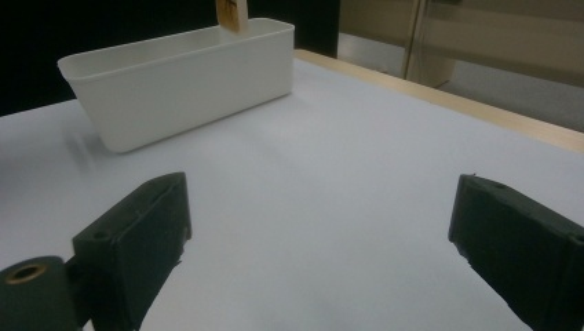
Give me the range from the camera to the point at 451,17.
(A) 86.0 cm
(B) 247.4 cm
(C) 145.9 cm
C
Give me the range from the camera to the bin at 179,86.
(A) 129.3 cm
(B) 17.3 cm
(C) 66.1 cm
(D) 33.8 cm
D
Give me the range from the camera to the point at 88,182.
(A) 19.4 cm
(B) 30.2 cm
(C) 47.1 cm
B
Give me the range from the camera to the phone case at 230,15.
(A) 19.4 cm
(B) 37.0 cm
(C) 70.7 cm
B
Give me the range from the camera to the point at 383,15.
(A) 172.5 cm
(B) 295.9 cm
A
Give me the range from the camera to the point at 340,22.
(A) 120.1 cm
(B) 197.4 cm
B
